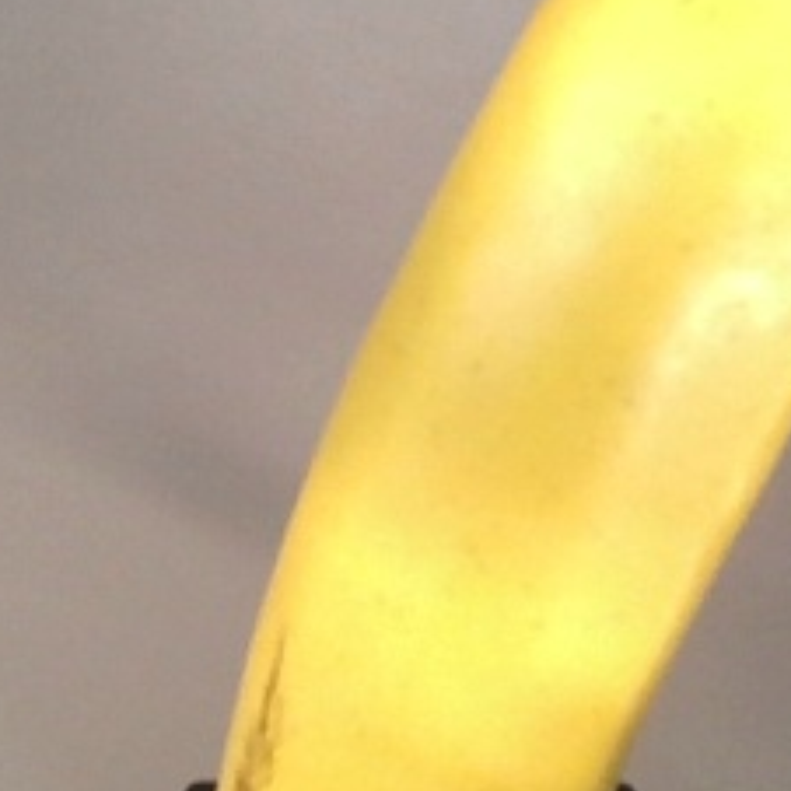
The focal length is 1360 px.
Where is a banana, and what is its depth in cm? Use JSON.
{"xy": [670, 211], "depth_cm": 9.9}
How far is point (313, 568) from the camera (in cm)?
11.2
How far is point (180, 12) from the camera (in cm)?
34.6
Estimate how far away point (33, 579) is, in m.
0.39
